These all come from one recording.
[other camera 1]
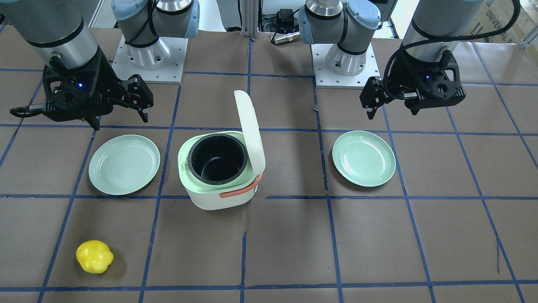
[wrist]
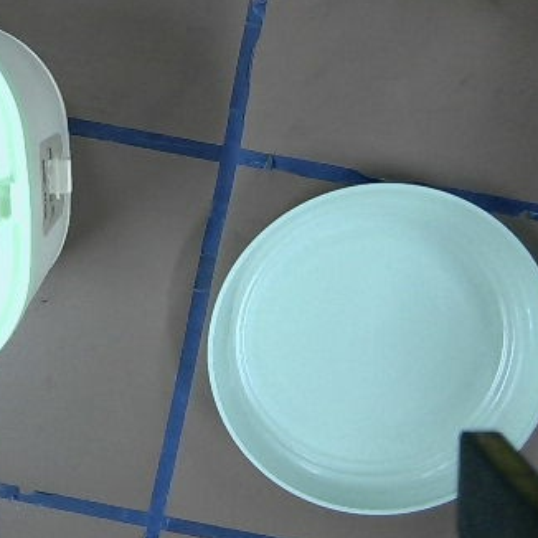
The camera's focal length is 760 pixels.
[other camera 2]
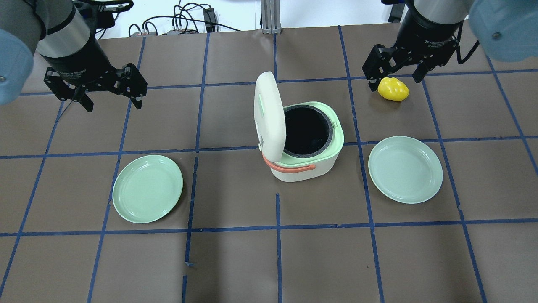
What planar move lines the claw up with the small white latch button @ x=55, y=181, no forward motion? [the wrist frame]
Left 0.065 meters, then up 0.036 meters
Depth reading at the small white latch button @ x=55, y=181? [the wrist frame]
0.365 meters
